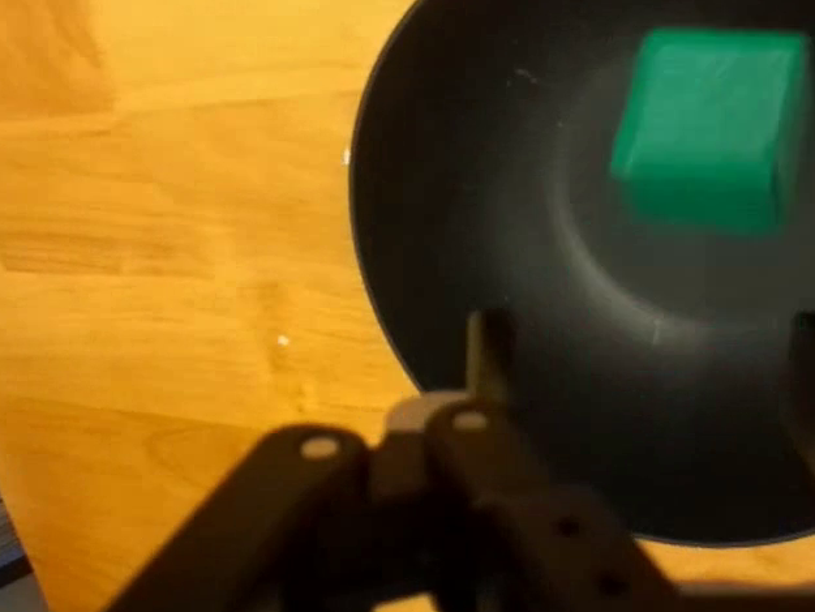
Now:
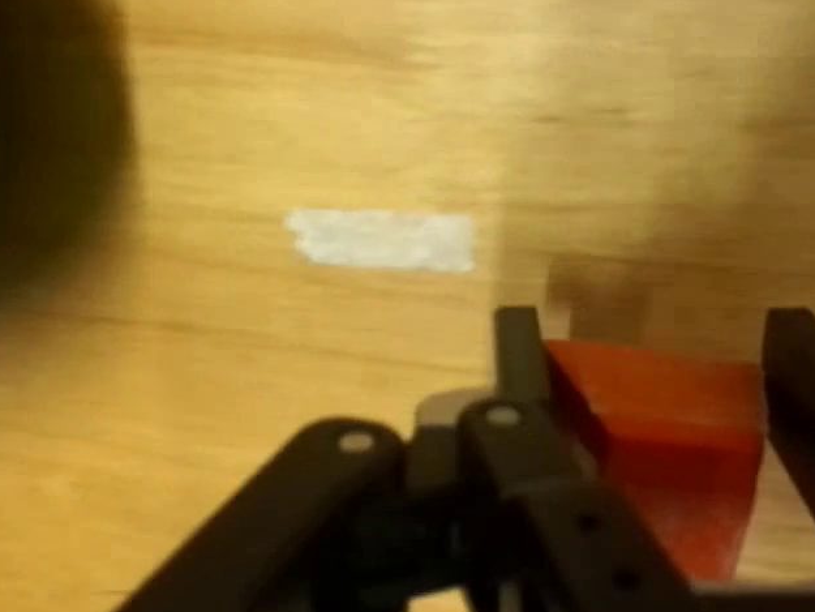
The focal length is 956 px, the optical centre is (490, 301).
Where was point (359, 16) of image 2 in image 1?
out of view
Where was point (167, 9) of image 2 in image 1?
out of view
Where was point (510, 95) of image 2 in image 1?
out of view
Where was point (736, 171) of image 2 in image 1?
out of view
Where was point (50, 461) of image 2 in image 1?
out of view
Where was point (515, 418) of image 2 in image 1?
on the gripper
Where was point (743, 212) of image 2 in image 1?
out of view
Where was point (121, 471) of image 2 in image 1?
out of view
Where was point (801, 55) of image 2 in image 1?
out of view
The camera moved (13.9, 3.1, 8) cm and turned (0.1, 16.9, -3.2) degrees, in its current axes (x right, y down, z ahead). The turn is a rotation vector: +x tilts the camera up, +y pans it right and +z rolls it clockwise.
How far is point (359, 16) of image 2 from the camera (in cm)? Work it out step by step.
In image 1: out of view, so can't triangulate
Depth by eye ≈ 18.8 cm
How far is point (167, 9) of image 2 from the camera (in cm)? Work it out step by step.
In image 1: out of view, so can't triangulate
Depth by eye ≈ 19.8 cm
